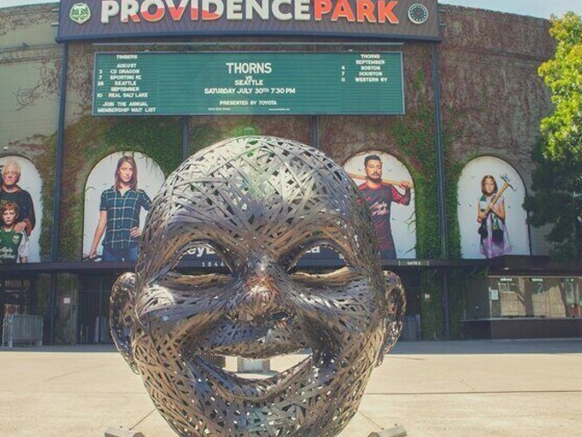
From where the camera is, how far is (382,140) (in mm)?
23980

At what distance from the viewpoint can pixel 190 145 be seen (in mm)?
23045

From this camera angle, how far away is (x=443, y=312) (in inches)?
919

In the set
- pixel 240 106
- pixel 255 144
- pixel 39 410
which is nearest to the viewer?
pixel 255 144

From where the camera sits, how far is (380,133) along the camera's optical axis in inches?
946

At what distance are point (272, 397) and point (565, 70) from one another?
2069 cm

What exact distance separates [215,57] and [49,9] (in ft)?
25.9

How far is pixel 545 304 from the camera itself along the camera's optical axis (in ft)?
77.9

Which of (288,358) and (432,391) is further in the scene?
(288,358)

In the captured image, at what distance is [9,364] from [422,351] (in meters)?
10.5

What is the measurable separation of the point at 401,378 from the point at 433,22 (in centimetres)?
1876

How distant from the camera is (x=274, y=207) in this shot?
110 inches

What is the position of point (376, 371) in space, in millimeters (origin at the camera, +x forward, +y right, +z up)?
(10261, 1493, -2680)

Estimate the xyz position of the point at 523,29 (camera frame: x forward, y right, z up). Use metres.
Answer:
(26.06, 10.09, 8.21)

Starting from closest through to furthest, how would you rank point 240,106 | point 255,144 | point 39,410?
1. point 255,144
2. point 39,410
3. point 240,106

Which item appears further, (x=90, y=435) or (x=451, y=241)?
(x=451, y=241)

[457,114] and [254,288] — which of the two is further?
[457,114]

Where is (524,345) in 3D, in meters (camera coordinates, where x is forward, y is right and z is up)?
(18.68, 7.30, -3.98)

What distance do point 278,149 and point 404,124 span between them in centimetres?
2202

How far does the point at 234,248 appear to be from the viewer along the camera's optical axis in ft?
9.07

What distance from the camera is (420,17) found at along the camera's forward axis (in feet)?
79.5

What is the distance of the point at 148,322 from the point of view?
283 cm

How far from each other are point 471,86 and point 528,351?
43.2 ft
